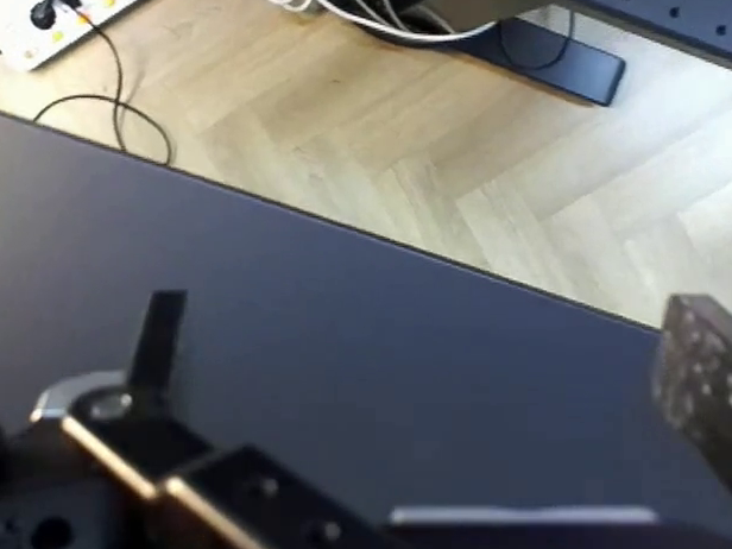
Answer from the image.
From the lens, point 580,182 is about 1.3 meters away.
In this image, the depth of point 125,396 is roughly 0.1 meters.
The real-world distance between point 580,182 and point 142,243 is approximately 0.9 meters.
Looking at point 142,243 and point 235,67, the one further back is point 235,67.
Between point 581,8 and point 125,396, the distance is 0.5 meters.
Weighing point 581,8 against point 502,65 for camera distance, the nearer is point 581,8.
